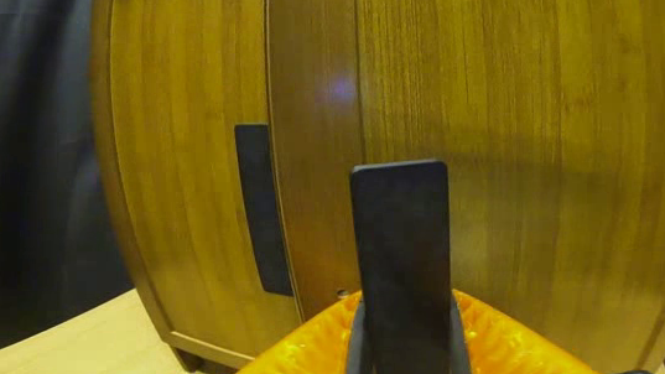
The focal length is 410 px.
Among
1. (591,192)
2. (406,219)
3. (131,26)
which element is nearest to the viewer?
(406,219)

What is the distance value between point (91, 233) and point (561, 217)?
118.2 cm

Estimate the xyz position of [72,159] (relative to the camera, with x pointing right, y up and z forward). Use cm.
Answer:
(-73.1, 4.3, 93.6)

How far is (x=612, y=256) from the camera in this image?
0.20 metres

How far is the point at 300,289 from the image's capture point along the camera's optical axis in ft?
0.56

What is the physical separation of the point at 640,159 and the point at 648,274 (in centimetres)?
10.5

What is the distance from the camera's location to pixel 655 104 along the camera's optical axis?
16.7 cm

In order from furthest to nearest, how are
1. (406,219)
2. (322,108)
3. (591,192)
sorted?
(591,192)
(322,108)
(406,219)

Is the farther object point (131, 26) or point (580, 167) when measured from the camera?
point (131, 26)

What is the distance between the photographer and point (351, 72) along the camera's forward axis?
147mm

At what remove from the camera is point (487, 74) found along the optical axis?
160mm

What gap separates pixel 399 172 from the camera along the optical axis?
4.62 inches

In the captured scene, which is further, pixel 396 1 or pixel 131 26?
pixel 131 26

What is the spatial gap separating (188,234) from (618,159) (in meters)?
0.37

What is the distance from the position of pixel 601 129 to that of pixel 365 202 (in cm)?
14.5

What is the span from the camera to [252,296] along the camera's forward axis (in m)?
0.39

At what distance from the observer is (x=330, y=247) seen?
6.52 inches

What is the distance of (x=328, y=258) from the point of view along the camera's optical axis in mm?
167

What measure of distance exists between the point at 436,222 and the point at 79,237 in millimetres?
1200

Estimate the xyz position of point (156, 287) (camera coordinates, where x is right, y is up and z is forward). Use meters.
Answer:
(-0.219, -0.149, 0.447)

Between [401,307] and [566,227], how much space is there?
0.12m

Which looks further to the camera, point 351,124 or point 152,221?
point 152,221

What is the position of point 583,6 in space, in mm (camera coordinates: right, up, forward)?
(125, 99, 149)
